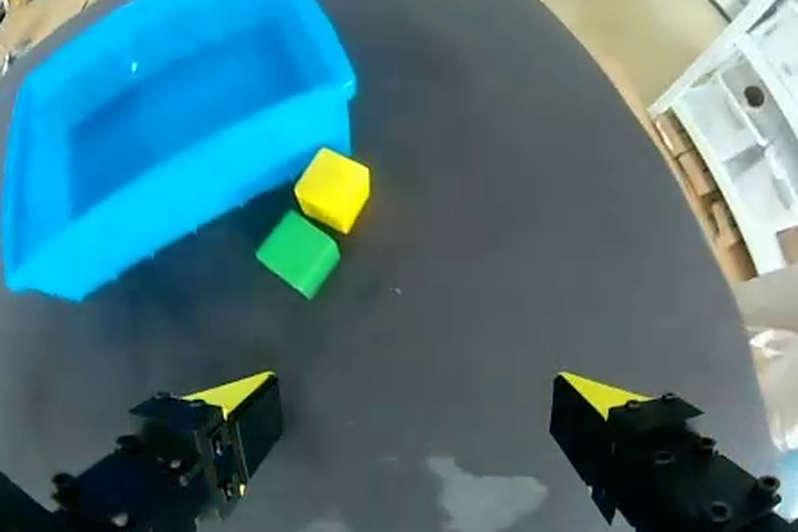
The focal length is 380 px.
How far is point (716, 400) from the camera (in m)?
0.203
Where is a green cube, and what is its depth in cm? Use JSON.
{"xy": [297, 255], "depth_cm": 17.8}
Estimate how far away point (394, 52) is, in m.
0.247
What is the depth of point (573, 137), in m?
0.242
